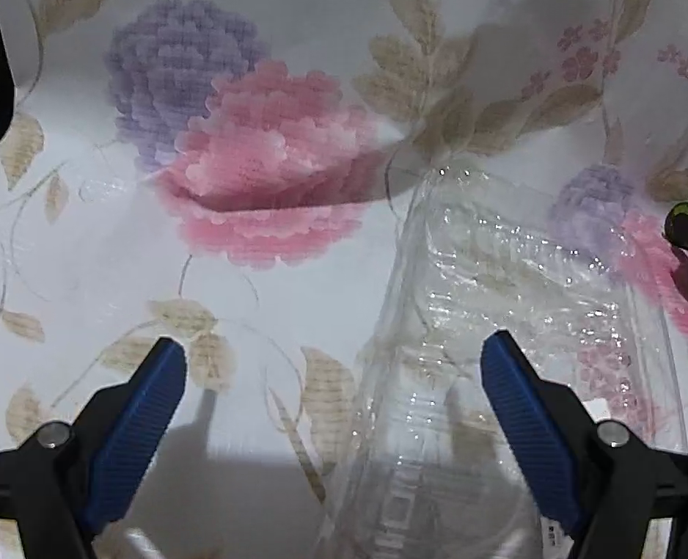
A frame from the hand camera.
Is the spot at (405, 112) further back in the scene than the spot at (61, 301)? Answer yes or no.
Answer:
Yes
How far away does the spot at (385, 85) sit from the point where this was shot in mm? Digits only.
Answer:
177
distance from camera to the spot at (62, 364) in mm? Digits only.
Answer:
147
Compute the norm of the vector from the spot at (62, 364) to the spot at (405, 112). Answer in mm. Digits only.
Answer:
176
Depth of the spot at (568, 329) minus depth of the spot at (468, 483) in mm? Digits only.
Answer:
47
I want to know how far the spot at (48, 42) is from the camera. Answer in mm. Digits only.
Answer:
161
